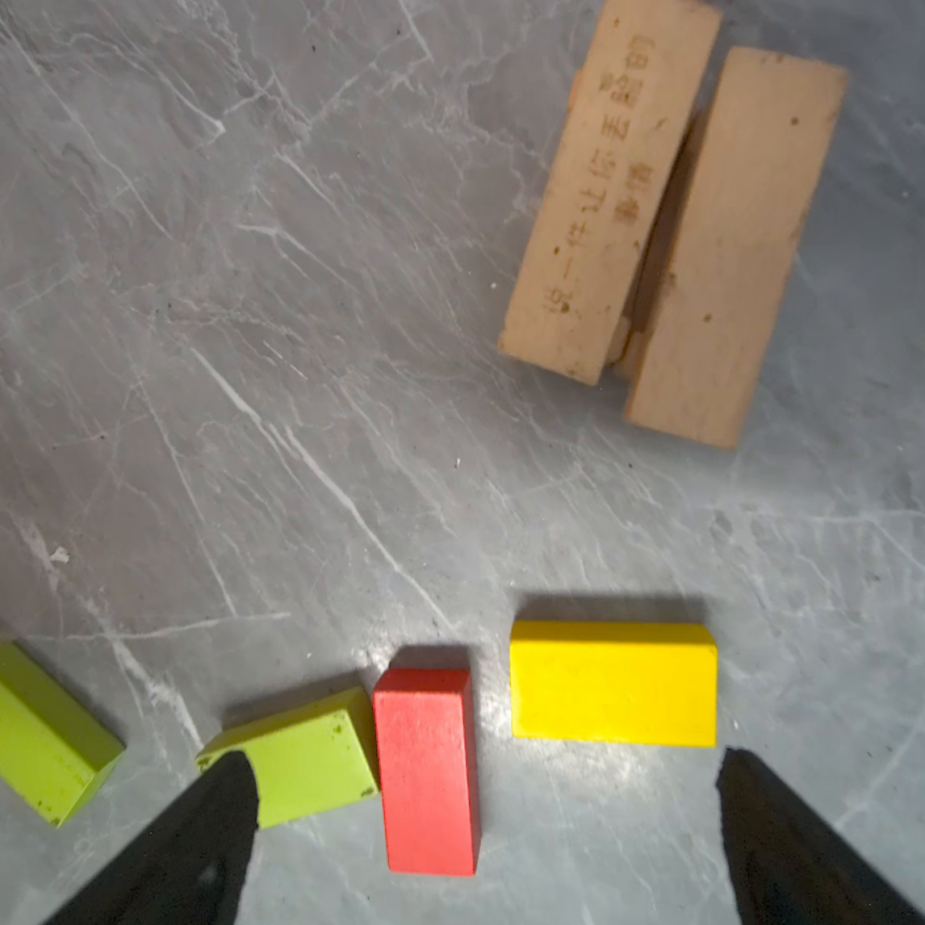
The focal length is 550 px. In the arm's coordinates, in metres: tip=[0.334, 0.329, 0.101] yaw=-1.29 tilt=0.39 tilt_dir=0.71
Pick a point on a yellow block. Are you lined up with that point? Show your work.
Yellow block: at (603, 680)
Going straight down, the gripper lands at: (524, 603)
Gap right in the picture ≈ 0.024 m
Gap up in the picture ≈ -0.016 m
Picture right, in the arm's axes = (cos(yaw), sin(yaw)) = (cos(-1.29), sin(-1.29)) = (0.277, -0.961)
Picture up, in the arm's axes = (-sin(yaw), cos(yaw)) = (0.961, 0.277)
Move = gap right * picture right + gap up * picture up = 0.024 * (0.277, -0.961) + (-0.016) * (0.961, 0.277) = (-0.009, -0.027) m
Target = tip + move = (0.334, 0.329) + (-0.009, -0.027) = (0.325, 0.302) m
Distance to move = sqrt((-0.009)^2 + (-0.027)^2) = 0.028 m
Lined up (within 0.02 m)? 0.028 >= 0.02, so no
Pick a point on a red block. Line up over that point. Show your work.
Red block: at (420, 697)
Going straight down, the gripper lands at: (524, 603)
Gap right in the picture ≈ -0.031 m
Gap up in the picture ≈ -0.025 m
Picture right, in the arm's axes = (cos(yaw), sin(yaw)) = (cos(-1.29), sin(-1.29)) = (0.277, -0.961)
Picture up, in the arm's axes = (-sin(yaw), cos(yaw)) = (0.961, 0.277)
Move = gap right * picture right + gap up * picture up = -0.031 * (0.277, -0.961) + (-0.025) * (0.961, 0.277) = (-0.033, 0.023) m
Target = tip + move = (0.334, 0.329) + (-0.033, 0.023) = (0.301, 0.352) m
Distance to move = sqrt((-0.033)^2 + 0.023^2) = 0.040 m
Lined up before moving (within 0.02 m)? 0.040 >= 0.02, so no
